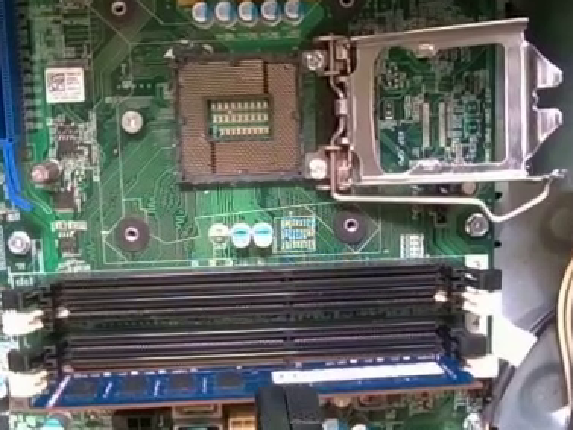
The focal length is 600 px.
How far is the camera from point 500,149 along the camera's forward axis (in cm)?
19.3

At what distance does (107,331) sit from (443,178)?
121mm

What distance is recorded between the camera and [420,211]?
0.690 feet

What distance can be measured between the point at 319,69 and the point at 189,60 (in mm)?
43

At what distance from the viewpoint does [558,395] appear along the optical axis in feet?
0.769

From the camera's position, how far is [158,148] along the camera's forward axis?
0.200 m

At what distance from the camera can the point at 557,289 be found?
0.227 meters

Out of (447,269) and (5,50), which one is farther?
(447,269)

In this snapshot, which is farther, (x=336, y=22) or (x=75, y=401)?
(x=336, y=22)

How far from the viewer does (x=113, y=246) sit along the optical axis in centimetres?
20.2

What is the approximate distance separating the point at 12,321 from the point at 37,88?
77 mm

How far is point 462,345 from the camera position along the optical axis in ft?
0.643

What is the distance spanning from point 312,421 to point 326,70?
0.114 metres

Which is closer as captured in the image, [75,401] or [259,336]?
[75,401]

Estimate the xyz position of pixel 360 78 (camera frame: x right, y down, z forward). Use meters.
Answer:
(0.024, -0.044, 0.197)

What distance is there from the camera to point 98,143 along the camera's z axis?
7.79 inches

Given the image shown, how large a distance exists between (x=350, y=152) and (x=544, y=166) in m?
0.059

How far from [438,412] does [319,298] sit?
63 mm

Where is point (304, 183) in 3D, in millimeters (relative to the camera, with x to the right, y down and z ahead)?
(6, -11, 205)

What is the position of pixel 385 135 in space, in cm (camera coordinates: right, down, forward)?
(3.3, -2.7, 20.6)

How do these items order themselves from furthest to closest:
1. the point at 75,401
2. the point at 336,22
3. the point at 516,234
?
the point at 516,234
the point at 336,22
the point at 75,401

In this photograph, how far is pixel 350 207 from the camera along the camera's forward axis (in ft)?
0.682

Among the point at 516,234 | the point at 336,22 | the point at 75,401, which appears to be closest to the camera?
the point at 75,401
